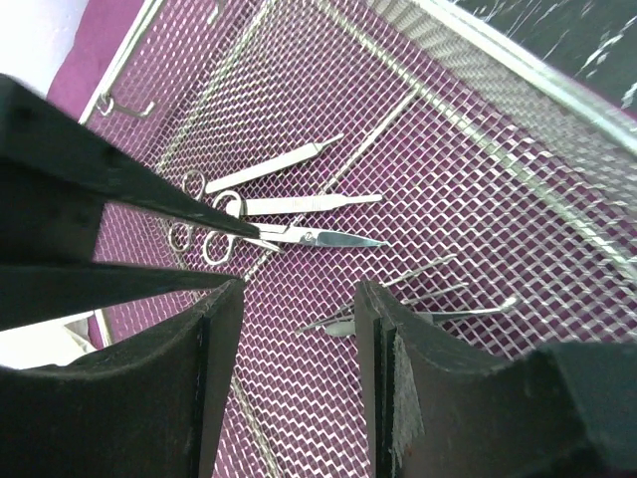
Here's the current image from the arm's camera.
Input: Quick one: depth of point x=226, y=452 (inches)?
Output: 10.0 in.
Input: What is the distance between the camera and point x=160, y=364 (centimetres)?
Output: 6.8 cm.
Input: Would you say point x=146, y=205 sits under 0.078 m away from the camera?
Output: No.
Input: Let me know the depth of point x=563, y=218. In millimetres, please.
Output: 161 mm.
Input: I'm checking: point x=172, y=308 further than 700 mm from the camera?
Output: No.
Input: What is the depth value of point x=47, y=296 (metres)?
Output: 0.128 m.
